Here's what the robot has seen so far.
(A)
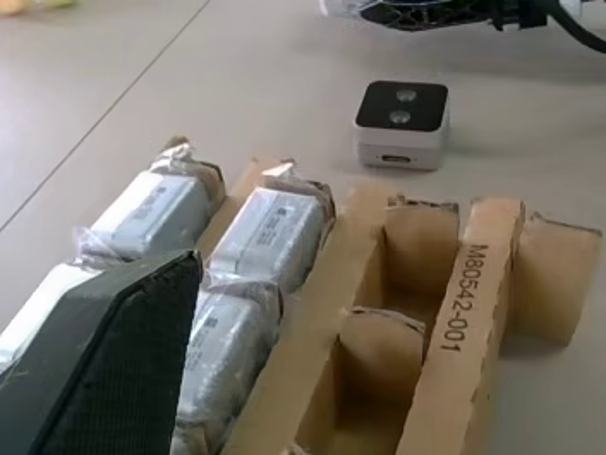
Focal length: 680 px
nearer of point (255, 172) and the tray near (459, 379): the tray near (459, 379)
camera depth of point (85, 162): 33.6 cm
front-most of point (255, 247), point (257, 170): point (255, 247)
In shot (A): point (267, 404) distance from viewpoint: 18.7 cm
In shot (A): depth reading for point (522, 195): 28.3 cm
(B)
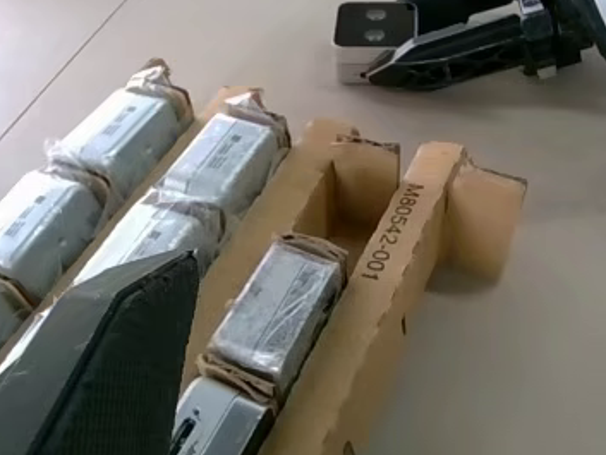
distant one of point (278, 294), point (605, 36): point (605, 36)
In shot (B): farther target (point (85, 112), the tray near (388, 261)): point (85, 112)
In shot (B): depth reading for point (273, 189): 24.3 cm
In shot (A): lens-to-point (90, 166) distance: 33.2 cm
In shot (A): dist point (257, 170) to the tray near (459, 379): 11.9 cm
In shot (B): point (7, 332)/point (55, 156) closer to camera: point (7, 332)
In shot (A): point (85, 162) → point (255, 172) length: 11.2 cm
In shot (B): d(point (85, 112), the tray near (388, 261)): 18.8 cm
